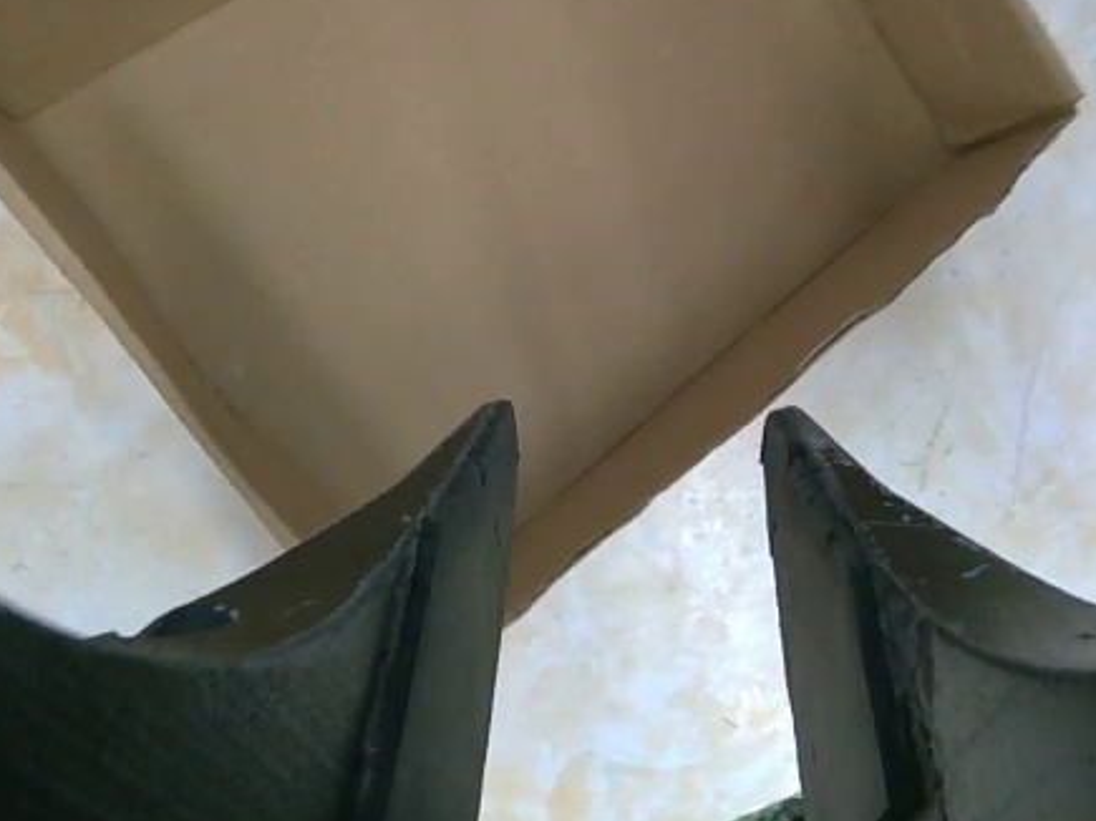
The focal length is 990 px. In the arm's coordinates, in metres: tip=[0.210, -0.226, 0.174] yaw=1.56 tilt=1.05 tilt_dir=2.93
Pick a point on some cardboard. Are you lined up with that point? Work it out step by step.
Cardboard: pixel (427, 59)
Where the gripper would land if lowered vertically: (490, 440)
Offset right in the picture ≈ -0.023 m
Offset up in the picture ≈ 0.117 m
Picture right, in the arm's axes = (cos(yaw), sin(yaw)) = (cos(1.56), sin(1.56)) = (0.011, 1.000)
Picture up, in the arm's axes = (-sin(yaw), cos(yaw)) = (-1.000, 0.011)
Move = offset right × picture right + offset up × picture up = -0.023 × (0.011, 1.000) + 0.117 × (-1.000, 0.011) = (-0.117, -0.022) m
New position = tip + move = (0.210, -0.226) + (-0.117, -0.022) = (0.093, -0.248) m
Distance to move = √((-0.117)² + (-0.022)²) = 0.119 m
Lined up (within 0.02 m)? 0.119 ≥ 0.02, so no
